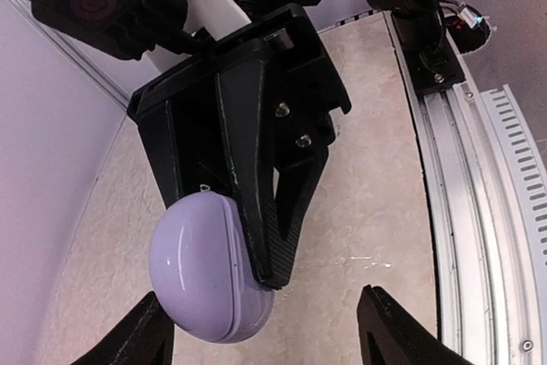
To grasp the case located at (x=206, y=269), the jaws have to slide left.
